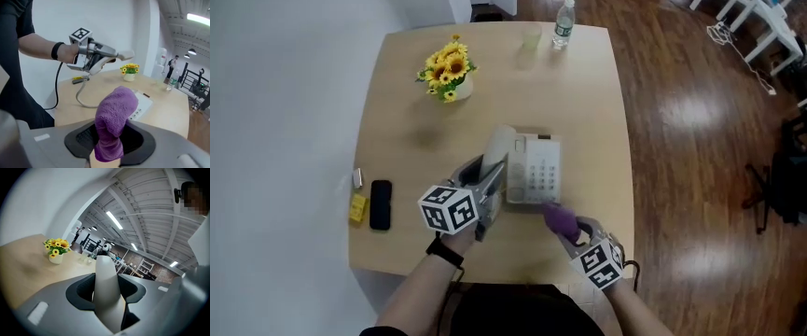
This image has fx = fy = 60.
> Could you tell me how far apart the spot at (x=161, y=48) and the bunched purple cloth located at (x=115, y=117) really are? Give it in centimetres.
roughly 205.5 cm
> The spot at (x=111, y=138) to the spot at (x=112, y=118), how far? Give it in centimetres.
roughly 3.8 cm
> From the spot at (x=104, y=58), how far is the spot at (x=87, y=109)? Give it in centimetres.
roughly 25.6 cm
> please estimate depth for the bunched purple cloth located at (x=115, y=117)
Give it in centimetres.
roughly 7.5 cm
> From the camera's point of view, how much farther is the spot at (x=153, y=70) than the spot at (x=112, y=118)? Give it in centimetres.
roughly 138.7 cm
